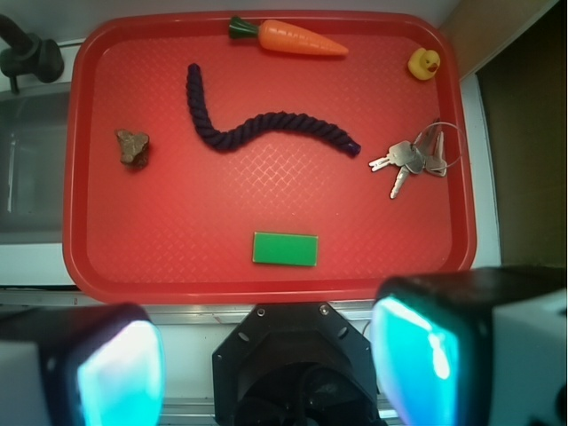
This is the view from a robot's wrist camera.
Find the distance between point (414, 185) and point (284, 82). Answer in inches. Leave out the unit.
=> 7.2
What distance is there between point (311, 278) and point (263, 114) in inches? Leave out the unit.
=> 7.2
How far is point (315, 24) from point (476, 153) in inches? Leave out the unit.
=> 9.4
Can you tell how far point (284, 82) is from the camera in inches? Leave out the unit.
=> 12.8
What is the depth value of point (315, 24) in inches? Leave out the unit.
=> 12.7
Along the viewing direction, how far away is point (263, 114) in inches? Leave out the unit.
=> 12.4
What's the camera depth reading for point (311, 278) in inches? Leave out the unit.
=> 12.1
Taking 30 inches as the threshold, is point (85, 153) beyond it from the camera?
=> no
